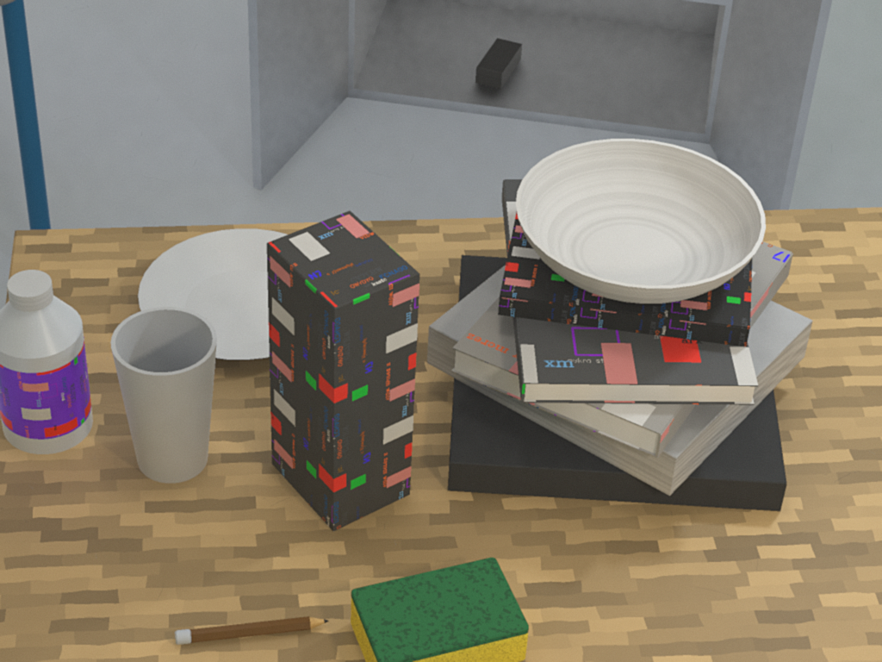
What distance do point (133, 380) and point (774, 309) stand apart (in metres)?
0.483

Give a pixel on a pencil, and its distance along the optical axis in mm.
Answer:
(246, 629), 1190 mm

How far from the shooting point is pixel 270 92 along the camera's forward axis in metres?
2.590

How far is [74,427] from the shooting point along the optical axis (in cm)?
131.3

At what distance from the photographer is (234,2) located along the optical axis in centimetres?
307.0

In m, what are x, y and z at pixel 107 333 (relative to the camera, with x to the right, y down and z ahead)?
(-0.260, 0.002, 1.420)

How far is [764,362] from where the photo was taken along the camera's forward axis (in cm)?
132.4

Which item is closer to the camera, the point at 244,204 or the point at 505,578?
the point at 505,578

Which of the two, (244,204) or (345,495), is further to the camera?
(244,204)

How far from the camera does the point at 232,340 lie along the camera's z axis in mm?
1413

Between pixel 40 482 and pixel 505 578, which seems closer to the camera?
pixel 505 578

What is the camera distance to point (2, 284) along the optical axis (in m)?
2.478

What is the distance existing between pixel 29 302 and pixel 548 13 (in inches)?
76.00

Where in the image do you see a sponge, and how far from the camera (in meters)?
(441, 617), 1.172 meters

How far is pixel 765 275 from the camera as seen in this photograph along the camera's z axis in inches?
53.76

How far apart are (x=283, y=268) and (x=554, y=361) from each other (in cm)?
20.4

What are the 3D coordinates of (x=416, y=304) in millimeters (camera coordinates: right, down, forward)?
(-16, -17, 1185)

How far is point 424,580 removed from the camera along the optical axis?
3.922ft

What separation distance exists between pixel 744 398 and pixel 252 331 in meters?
0.397
